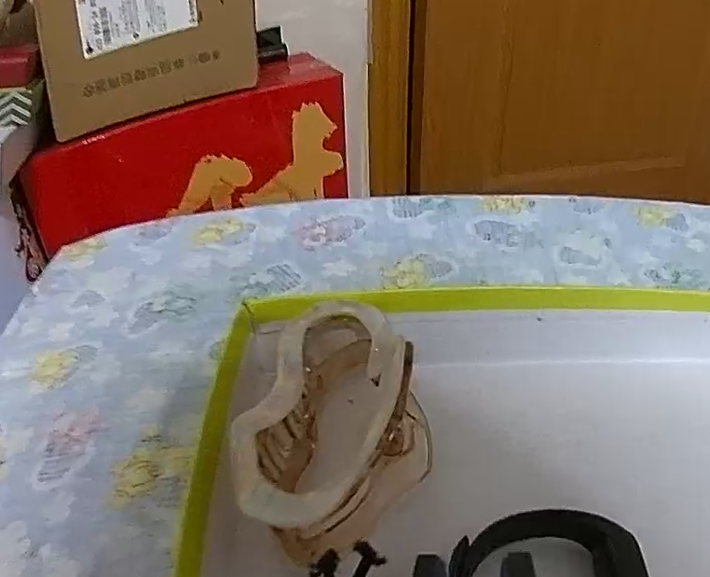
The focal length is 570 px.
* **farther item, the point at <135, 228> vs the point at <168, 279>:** the point at <135, 228>
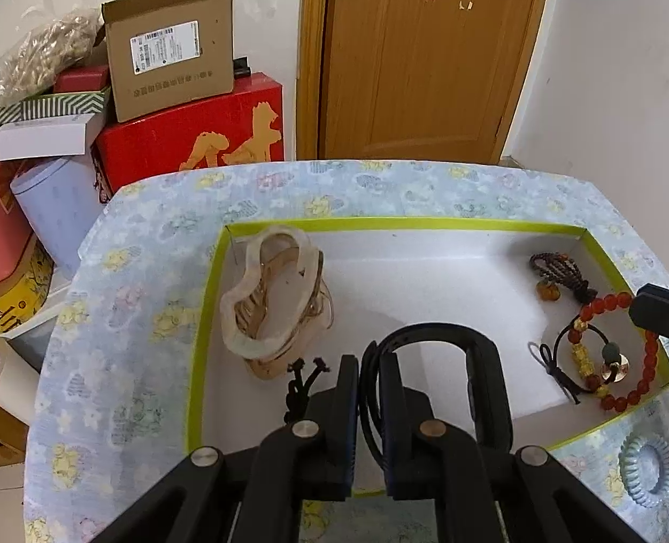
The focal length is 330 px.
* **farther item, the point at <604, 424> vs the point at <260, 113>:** the point at <260, 113>
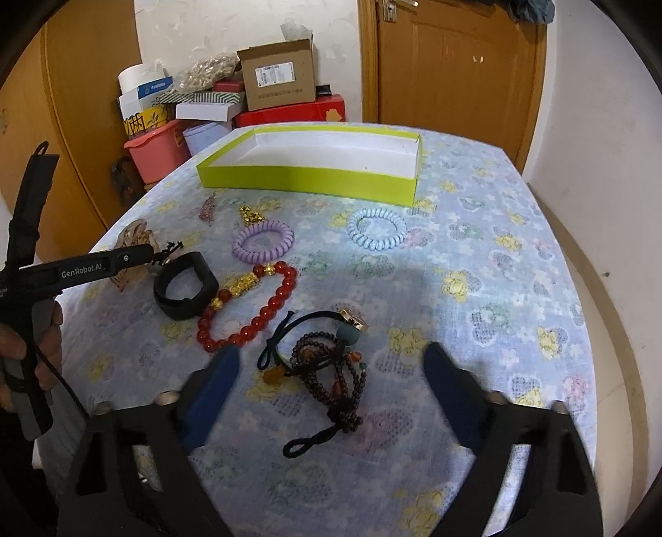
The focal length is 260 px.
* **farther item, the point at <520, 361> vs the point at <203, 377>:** the point at <520, 361>
